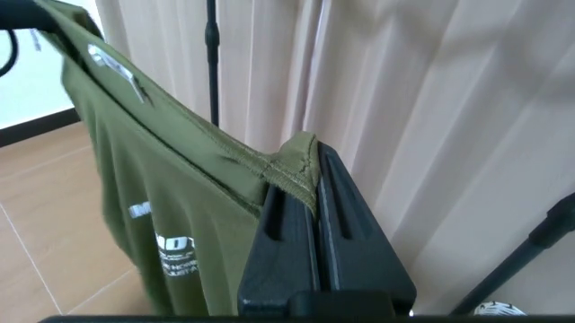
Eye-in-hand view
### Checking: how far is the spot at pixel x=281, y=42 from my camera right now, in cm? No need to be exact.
76 cm

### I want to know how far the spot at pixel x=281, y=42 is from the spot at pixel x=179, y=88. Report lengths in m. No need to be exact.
0.59 m

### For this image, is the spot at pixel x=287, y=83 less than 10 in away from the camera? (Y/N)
N

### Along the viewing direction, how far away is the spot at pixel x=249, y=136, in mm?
1040 mm

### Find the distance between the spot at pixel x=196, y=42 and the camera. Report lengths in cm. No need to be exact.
96 cm

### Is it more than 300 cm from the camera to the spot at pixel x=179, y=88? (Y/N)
N

